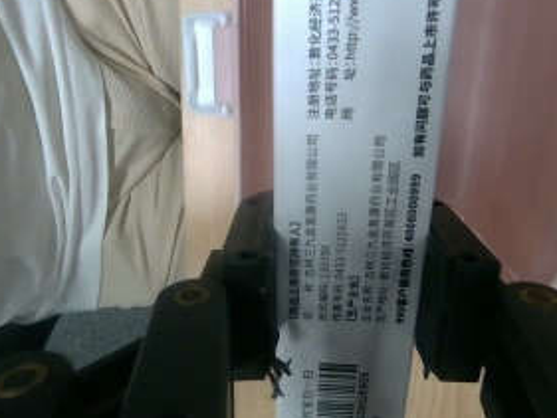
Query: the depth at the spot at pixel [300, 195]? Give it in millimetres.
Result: Roughly 82 millimetres
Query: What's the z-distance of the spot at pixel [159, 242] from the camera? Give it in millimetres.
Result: Roughly 389 millimetres
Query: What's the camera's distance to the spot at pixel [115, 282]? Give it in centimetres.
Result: Roughly 41.3 centimetres
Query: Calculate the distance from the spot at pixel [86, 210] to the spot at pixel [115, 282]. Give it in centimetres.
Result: Roughly 8.2 centimetres
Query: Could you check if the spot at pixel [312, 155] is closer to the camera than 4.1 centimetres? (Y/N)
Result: N
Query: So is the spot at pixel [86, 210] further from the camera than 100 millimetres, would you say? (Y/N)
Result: Y
